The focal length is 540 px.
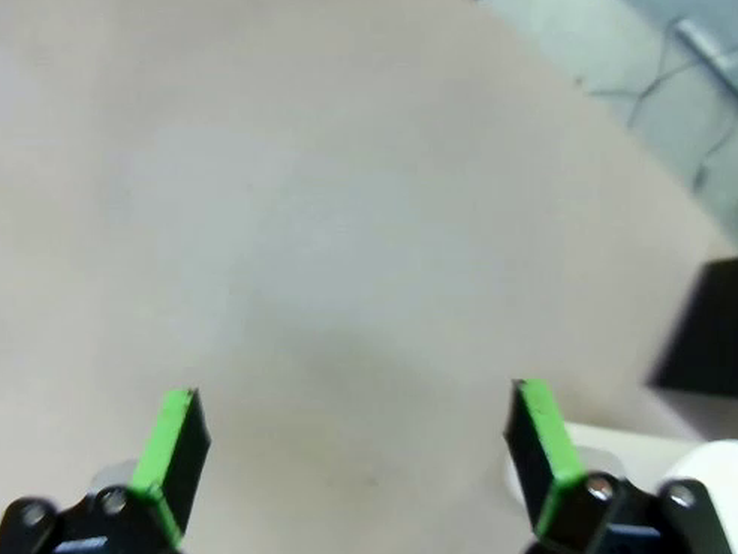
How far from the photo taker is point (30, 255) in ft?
0.966

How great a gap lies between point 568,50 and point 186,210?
1322 millimetres

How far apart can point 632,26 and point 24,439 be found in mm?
1696

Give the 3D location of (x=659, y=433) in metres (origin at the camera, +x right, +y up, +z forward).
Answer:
(0.226, -0.121, 0.370)

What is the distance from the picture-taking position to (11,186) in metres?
0.293

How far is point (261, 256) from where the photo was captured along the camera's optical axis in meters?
0.322

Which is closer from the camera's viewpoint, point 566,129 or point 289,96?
point 289,96

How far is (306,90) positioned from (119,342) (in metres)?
0.195

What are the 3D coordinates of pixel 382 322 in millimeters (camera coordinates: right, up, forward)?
(8, -28, 333)

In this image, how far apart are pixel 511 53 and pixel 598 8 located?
1293mm

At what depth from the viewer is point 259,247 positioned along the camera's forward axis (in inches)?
12.66

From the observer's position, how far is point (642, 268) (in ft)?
1.216

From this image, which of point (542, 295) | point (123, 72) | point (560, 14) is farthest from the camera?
point (560, 14)

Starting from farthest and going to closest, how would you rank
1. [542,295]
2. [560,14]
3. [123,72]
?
[560,14] → [542,295] → [123,72]

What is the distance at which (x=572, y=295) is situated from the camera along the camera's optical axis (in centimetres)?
35.8

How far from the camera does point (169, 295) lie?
1.019 ft

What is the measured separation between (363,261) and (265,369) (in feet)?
0.288

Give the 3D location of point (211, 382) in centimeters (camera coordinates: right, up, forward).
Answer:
(-9.3, -6.4, 31.3)

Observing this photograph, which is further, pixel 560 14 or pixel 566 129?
pixel 560 14

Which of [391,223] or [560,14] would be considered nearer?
[391,223]

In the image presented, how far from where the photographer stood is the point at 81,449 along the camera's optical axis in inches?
11.66

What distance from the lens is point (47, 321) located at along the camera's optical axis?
29.5 centimetres

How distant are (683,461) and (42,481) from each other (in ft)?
1.186
